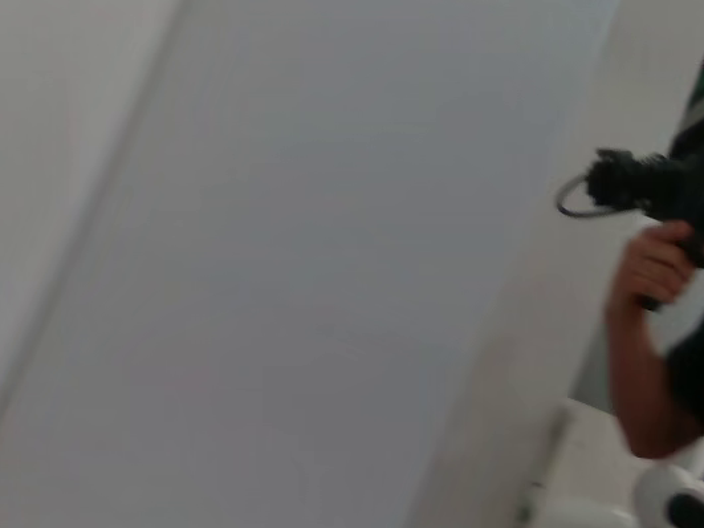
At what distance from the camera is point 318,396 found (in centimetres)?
72.6

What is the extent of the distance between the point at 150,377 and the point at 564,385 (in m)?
0.90

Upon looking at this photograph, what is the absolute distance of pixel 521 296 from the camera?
4.790 feet

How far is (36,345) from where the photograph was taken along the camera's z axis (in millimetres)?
751

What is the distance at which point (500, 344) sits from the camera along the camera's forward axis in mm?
1451

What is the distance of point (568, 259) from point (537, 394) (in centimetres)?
24.5

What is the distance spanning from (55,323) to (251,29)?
0.33 meters

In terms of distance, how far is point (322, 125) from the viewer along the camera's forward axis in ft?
2.46

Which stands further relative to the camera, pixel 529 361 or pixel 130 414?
pixel 529 361

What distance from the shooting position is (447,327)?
2.360 feet

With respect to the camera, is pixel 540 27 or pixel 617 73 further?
pixel 617 73

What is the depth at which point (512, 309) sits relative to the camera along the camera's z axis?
57.56 inches

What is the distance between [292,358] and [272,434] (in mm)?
70

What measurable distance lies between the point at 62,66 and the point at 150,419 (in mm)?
319

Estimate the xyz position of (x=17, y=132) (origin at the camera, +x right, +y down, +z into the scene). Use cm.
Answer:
(-25.3, -10.0, 60.9)

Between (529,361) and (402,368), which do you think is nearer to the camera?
(402,368)

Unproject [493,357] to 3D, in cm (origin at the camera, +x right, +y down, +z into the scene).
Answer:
(25.2, 16.7, 145.0)

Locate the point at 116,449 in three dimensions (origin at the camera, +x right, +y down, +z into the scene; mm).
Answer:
(-216, 170, 737)

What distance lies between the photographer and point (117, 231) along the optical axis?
75.9cm

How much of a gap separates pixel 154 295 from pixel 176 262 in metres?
0.04

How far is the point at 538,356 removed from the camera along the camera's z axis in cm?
144.4
